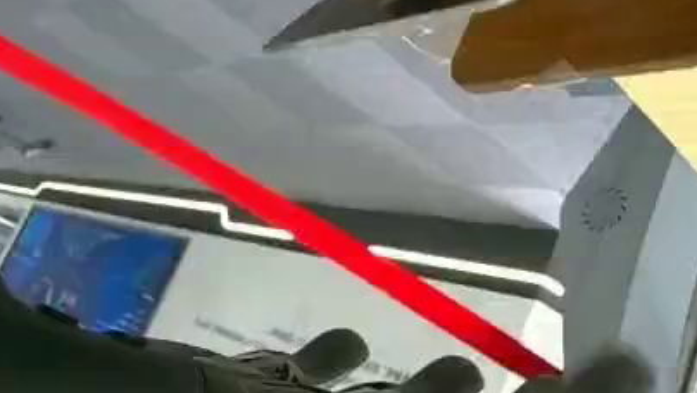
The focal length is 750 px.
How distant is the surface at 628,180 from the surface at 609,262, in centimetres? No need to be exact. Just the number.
16
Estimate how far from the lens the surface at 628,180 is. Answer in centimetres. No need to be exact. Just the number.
129
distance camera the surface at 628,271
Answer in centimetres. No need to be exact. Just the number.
120
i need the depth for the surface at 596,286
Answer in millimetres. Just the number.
1229
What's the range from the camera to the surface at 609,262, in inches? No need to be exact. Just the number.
49
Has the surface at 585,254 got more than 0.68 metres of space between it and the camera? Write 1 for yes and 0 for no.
1
